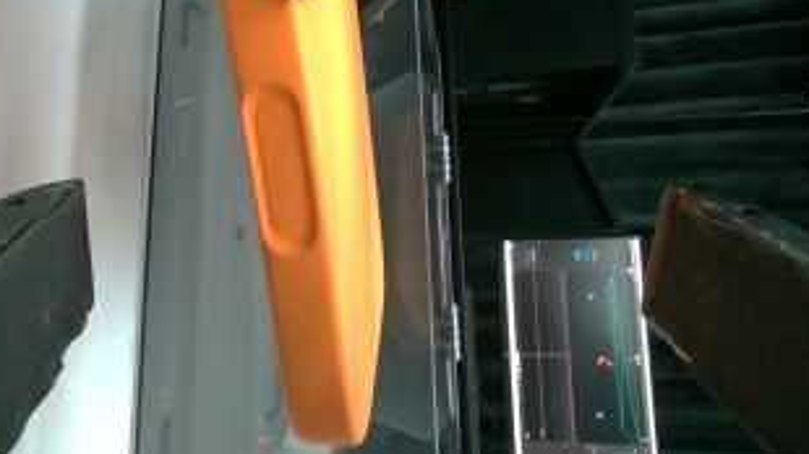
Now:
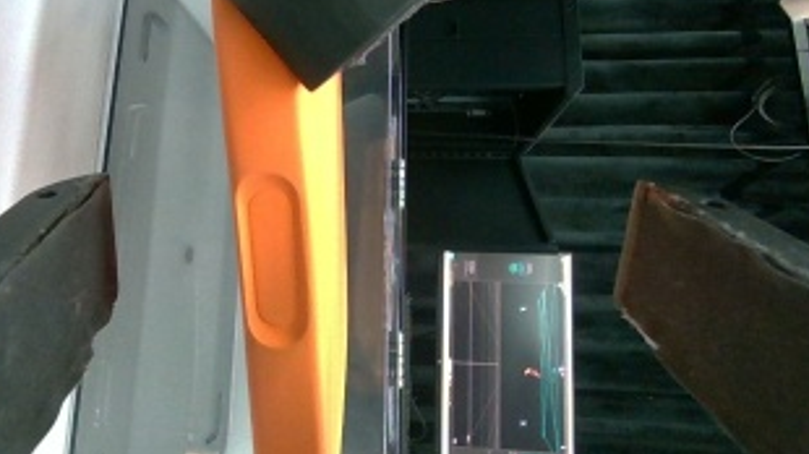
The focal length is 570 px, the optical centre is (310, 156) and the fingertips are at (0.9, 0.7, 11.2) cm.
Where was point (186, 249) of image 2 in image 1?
[237, 229]
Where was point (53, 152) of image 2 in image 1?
[104, 149]
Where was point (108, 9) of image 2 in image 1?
[147, 0]
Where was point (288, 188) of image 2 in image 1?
[290, 98]
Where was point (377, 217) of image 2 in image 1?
[417, 187]
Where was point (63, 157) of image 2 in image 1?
[114, 155]
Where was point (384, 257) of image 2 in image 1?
[431, 228]
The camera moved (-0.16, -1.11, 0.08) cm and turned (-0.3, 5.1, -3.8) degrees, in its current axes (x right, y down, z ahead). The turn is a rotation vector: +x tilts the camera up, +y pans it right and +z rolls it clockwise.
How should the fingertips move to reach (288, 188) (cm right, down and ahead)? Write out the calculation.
Match in image 1: (290, 98)
Lens distortion: small
Corrected for the turn = (290, 98) rotated by (0.3, -5.1, 3.8) degrees = (243, 92)
Shift in y = 92 - 188 = -96 px
Pixels from centre = 92 - 156 = -64 px
Depth = (focal length * move down - pixels from centre * move ahead) / shift = (570 * (-1.11) - (-64) * 0.08) / (-96) = (-632.7 - (-5.12)) / (-96) = -627.58 / (-96) = 6.5 cm
Right of the camera = (x - centre x) * depth / focal length = (288 - 310) * 6.5 / 570 = -0.3 cm
Down from the camera = (y - centre y) * depth / focal length = (188 - 156) * 6.5 / 570 = 0.4 cm
Offset = (right, down, depth) - fingertips = (-0.3, 0.4, 6.5) - (0.9, 0.7, 11.2) = (-1.2, -0.3, -4.7) cm
Would the fingertips close on that exact spot? maybe
